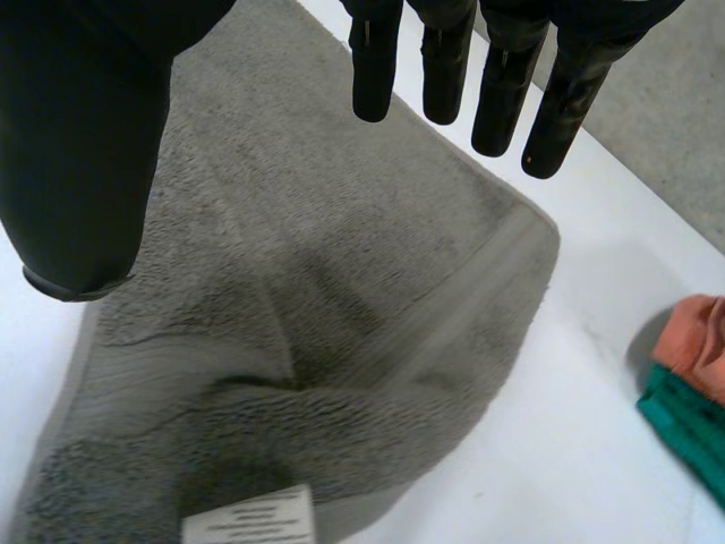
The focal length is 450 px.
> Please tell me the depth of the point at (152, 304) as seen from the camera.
0.221 m.
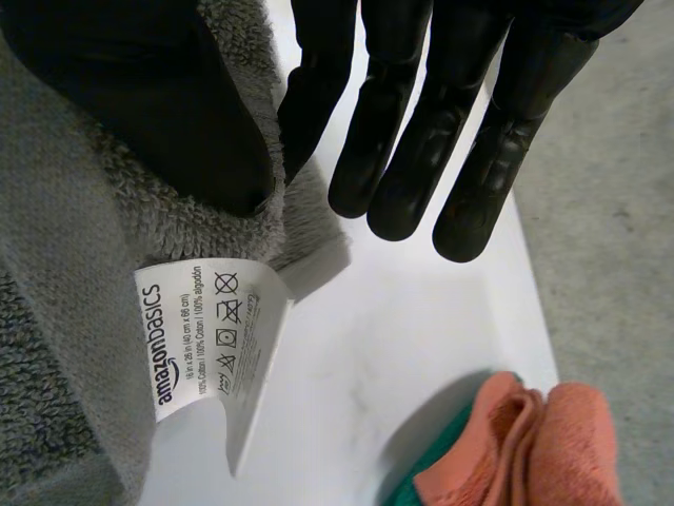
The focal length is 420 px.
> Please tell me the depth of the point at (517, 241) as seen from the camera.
0.496 m.
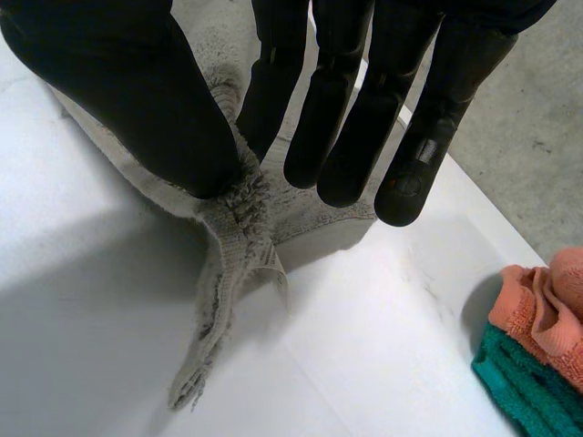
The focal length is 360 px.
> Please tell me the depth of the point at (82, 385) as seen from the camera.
0.126 m.
